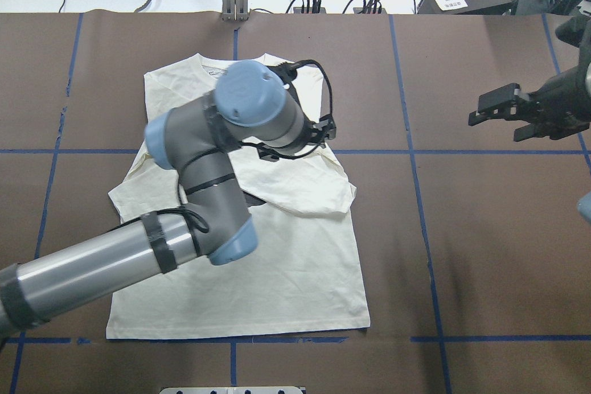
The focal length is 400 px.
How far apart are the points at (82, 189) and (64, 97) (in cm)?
24.6
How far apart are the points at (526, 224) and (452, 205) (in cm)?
15.8
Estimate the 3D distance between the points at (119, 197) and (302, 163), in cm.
40.4
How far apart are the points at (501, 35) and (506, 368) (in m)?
0.807
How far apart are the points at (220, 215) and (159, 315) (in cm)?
35.3
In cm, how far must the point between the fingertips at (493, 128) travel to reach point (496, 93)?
10.3
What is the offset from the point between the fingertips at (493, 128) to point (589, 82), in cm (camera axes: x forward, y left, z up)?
-17.7, -0.5, 2.4
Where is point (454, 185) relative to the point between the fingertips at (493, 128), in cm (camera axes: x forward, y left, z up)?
21.4, -4.7, -8.8
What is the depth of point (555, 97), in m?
0.520
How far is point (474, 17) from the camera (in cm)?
103.9
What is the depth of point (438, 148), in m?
0.902
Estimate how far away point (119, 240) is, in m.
0.488
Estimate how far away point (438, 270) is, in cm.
80.5
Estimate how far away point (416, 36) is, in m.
1.021
